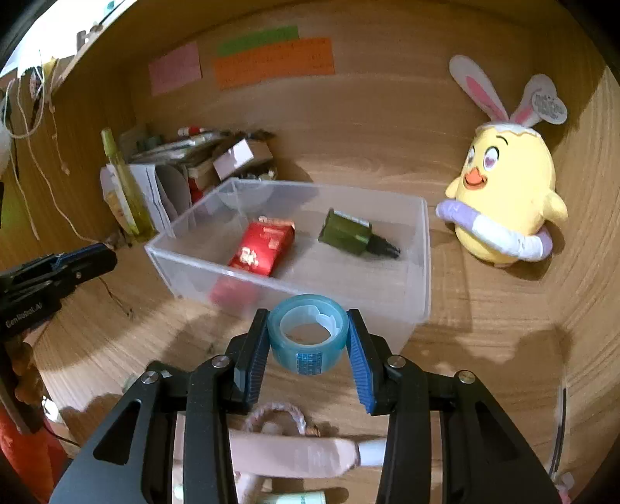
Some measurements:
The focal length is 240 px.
- Would you say pixel (214, 198) lies more than 700 mm from where the camera is?
- no
- Please compute the straight-line distance between pixel (310, 100) and pixel (218, 157). Answer in a sentence.
- They're about 170 mm apart.
- Which sits in front relative to the camera, pixel (310, 100) or pixel (365, 453)? Tell me briefly.
- Looks like pixel (365, 453).
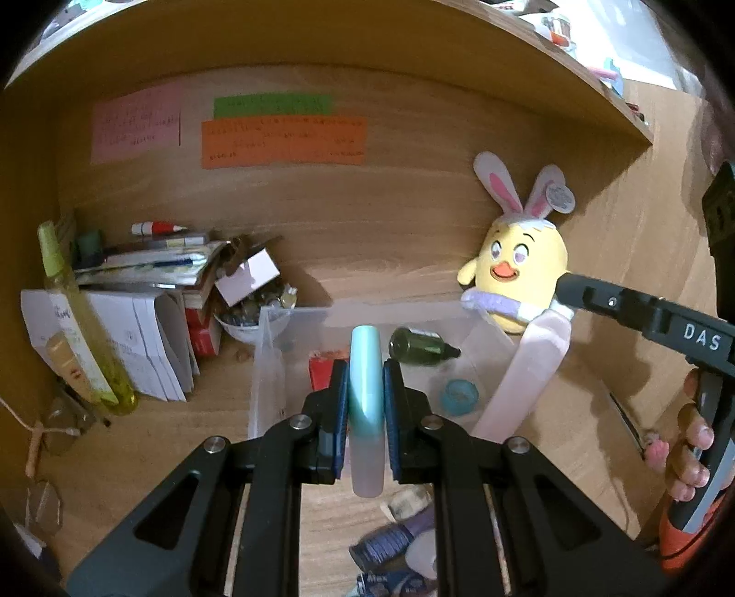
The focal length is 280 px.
- Would you say pixel (513, 397) lies more than 70 mm from where the camera is?
- yes
- Please compute the straight-line distance between pixel (196, 87) and pixel (304, 505). Answer in a sentence.
- They're about 449 mm apart.
- Which sits in front relative to the camera, pixel (514, 243) or pixel (304, 505)? Tell me briefly.
- Looks like pixel (304, 505).
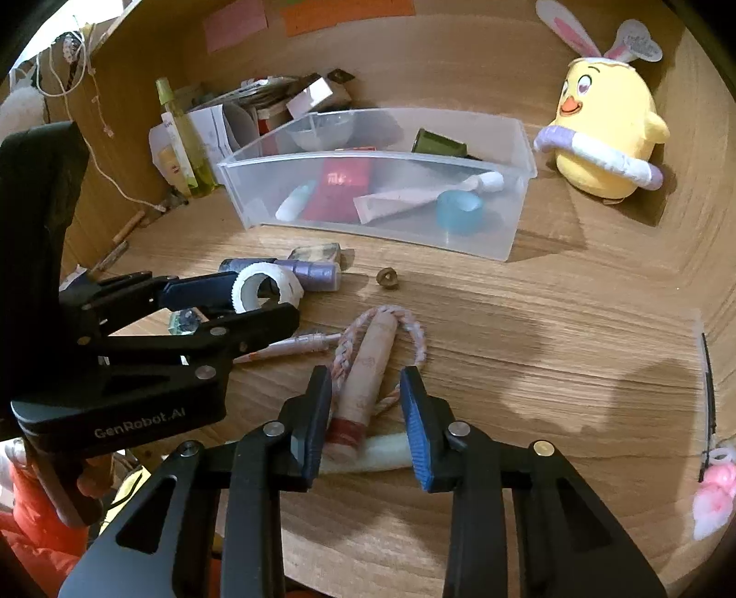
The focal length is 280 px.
- Would you say pixel (348, 237) lies more than 430 mm from where the camera is?
- no
- Please compute the straight-line distance between pixel (204, 170) and pixel (144, 309). Answer in a sentence.
- They're about 339 mm apart.
- Which sits in front relative to the camera, pixel (204, 170) or pixel (144, 309)? Tell me briefly.
- Looks like pixel (144, 309).
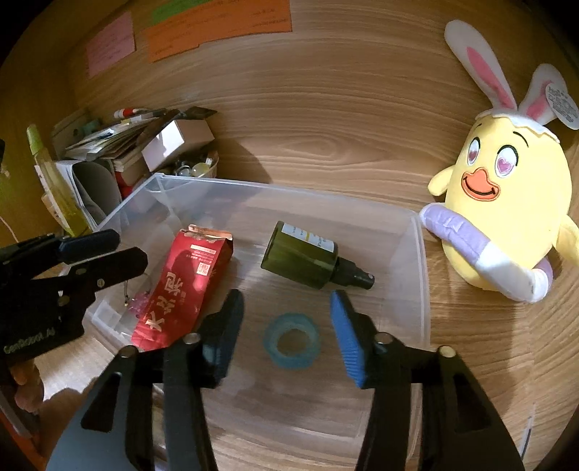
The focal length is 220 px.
- Would you say pixel (309, 342) lies more than 90 mm from where the camera is?
- yes
- Please compute the straight-line distance between pixel (221, 340) and pixel (271, 94). Answer in a sentence.
- They're about 258 mm apart.
- Which sits in front relative to the camera, pixel (318, 336) or pixel (416, 325)? Tell me briefly.
- Looks like pixel (416, 325).
